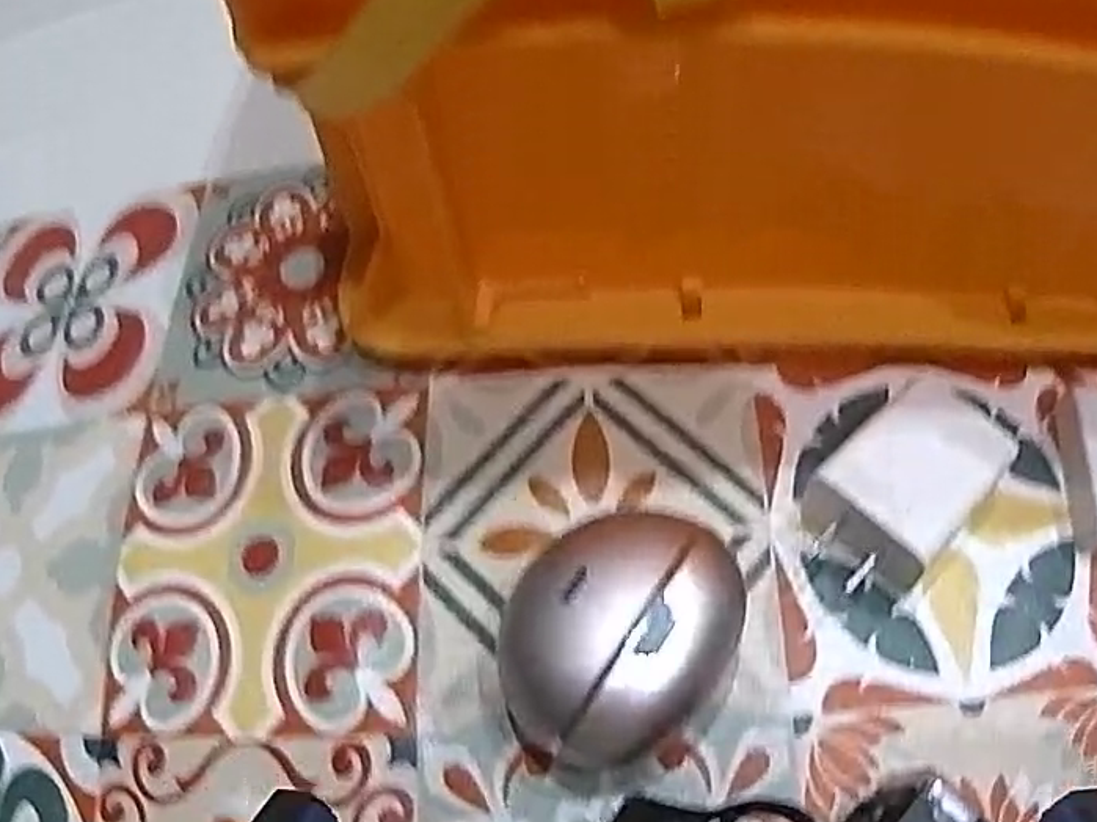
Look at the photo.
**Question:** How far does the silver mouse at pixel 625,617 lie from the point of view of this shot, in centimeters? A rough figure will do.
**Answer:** roughly 21 centimeters

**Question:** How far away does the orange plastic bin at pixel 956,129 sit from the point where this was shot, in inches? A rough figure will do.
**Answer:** roughly 8 inches

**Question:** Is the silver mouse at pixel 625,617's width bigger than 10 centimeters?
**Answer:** nope

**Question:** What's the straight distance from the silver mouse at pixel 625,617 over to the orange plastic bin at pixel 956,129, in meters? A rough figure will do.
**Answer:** roughly 0.13 meters

